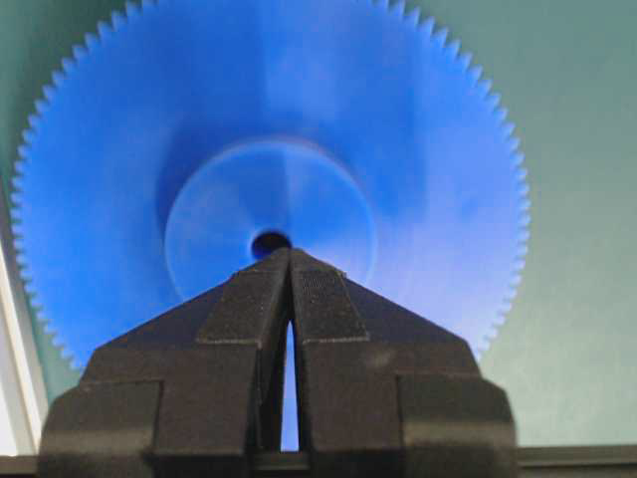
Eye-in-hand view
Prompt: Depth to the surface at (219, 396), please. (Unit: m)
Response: 0.089 m

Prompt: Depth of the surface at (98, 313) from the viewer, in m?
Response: 0.197 m

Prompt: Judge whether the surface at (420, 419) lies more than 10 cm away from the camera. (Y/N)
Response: N

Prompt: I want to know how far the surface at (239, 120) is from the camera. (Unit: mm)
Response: 181 mm

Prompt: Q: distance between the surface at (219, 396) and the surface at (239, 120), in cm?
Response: 10.7 cm

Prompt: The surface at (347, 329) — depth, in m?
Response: 0.104 m

